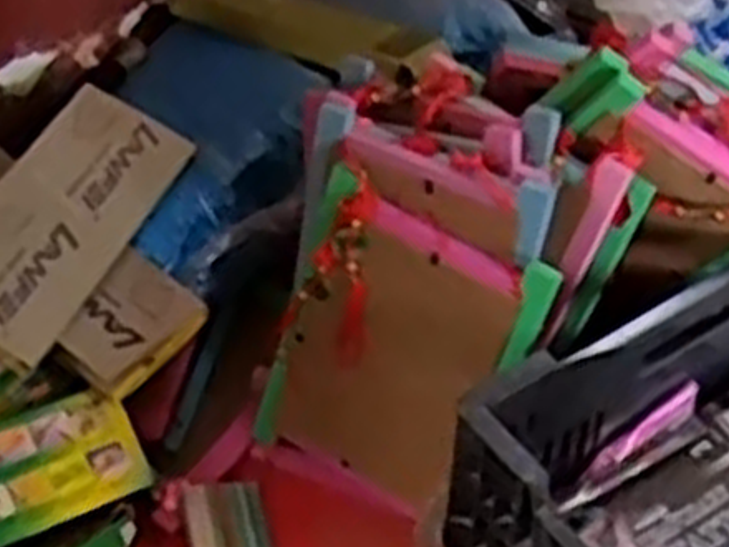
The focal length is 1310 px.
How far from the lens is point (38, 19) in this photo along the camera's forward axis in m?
0.95

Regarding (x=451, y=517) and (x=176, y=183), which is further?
(x=176, y=183)

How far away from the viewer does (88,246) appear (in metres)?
0.86

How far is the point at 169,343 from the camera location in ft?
2.83

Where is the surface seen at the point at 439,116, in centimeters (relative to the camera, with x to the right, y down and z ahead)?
(4.9, -10.1, 85.1)

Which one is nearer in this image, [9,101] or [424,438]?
[424,438]

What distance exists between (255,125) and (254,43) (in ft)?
0.35

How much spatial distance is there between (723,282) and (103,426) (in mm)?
421

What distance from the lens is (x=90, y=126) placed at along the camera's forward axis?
2.953 ft

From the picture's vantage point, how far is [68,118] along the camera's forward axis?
2.932ft

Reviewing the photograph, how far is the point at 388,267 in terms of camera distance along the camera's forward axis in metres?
0.82

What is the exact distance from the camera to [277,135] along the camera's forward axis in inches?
36.55

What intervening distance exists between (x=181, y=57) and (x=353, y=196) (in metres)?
0.27

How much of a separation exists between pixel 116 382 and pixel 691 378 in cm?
39.3

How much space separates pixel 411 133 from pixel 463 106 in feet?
0.13

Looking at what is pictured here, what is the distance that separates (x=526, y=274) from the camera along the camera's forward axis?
2.558 feet

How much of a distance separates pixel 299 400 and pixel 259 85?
240mm

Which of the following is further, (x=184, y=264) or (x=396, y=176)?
(x=184, y=264)

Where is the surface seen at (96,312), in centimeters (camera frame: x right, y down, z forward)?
(-17.2, 2.5, 85.1)

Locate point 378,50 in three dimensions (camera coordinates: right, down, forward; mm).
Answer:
(11, -170, 1005)

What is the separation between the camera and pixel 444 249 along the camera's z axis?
31.50 inches
